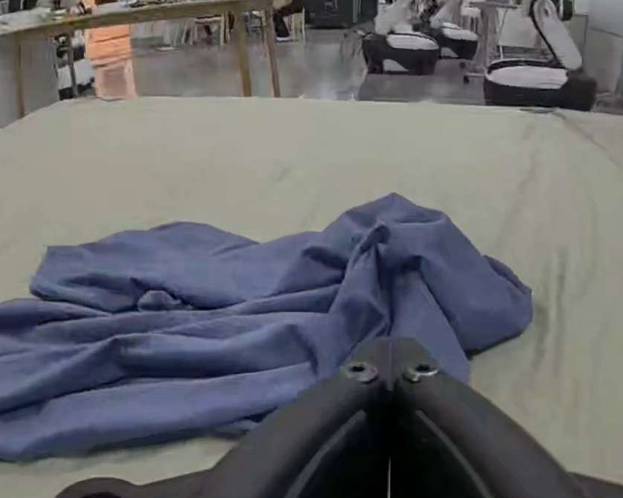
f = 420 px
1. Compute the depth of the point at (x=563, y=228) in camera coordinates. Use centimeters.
46.2 cm
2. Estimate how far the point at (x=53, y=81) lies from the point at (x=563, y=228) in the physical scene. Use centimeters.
319.7 cm
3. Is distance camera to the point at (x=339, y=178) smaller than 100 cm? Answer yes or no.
Yes
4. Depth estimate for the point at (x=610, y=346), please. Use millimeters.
301 mm
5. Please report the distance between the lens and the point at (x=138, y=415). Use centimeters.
28.1 cm
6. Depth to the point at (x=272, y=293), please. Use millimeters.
362 mm
